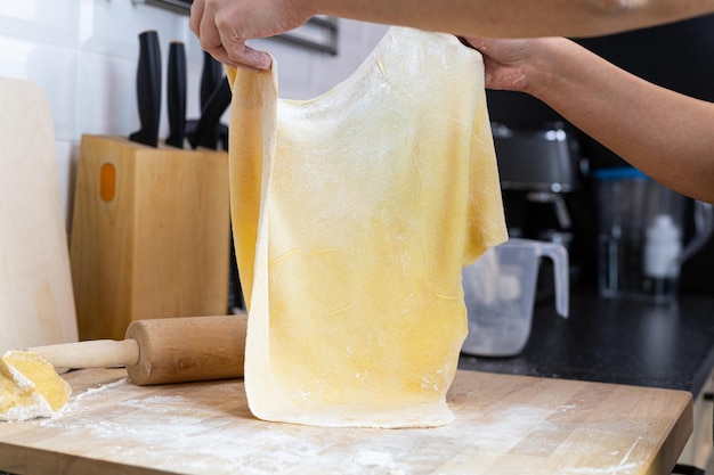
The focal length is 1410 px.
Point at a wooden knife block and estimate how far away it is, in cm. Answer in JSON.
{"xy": [147, 234], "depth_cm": 147.8}
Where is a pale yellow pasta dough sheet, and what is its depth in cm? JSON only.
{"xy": [363, 232], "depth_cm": 133.7}
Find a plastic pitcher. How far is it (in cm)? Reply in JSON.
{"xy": [509, 295], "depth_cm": 164.6}
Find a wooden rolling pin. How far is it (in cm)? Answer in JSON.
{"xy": [163, 351], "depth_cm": 133.5}
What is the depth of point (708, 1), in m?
1.086
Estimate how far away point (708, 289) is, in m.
2.454
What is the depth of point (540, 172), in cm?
212.2
